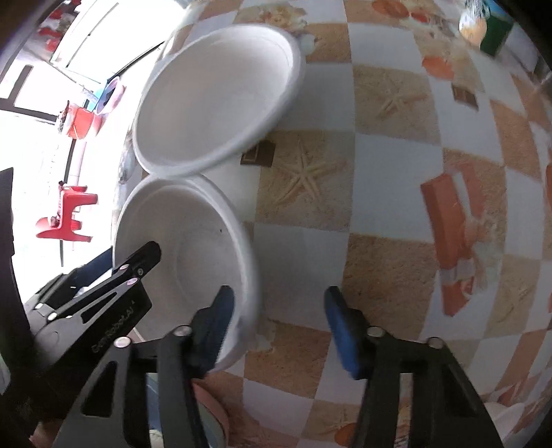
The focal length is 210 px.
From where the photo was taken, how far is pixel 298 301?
16.0 centimetres

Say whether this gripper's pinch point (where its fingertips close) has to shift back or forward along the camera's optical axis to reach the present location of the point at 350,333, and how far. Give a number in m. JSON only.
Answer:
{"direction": "back", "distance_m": 0.049}

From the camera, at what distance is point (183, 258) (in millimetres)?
186

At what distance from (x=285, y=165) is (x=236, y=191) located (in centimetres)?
4.6

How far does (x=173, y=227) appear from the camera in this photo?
0.179 metres

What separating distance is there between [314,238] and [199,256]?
0.100 m

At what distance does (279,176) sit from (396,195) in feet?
0.296

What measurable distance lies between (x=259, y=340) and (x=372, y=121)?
20.7 cm

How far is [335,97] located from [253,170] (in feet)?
0.316

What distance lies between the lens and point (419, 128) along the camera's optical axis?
12.7 centimetres

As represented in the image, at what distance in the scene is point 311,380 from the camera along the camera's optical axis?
158 millimetres

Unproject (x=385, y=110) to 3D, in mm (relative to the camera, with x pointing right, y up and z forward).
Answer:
(88, 102, 136)

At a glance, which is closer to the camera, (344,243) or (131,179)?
(344,243)

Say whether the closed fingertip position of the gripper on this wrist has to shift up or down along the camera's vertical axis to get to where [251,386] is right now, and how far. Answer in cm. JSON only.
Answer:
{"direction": "down", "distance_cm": 11.8}

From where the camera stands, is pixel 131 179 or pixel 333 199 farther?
pixel 131 179

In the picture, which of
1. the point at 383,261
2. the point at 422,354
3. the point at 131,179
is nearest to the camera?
the point at 422,354

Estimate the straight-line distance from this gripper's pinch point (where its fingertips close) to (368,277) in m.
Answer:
0.066

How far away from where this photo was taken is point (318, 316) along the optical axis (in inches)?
6.11

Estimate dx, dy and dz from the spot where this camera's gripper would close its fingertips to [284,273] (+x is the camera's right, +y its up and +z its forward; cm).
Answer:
(0.4, 0.7, 3.5)

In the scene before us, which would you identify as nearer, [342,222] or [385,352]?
[385,352]

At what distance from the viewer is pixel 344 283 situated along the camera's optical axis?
148mm

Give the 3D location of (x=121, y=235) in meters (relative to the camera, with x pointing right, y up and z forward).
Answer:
(-0.143, -0.001, 0.159)

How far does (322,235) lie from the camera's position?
15.5cm

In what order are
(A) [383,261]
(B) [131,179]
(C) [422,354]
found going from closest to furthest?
1. (C) [422,354]
2. (A) [383,261]
3. (B) [131,179]

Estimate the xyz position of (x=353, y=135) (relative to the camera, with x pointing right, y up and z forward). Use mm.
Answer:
(59, 77, 146)

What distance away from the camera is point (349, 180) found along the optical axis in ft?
0.488

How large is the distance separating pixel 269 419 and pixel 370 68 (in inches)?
14.56
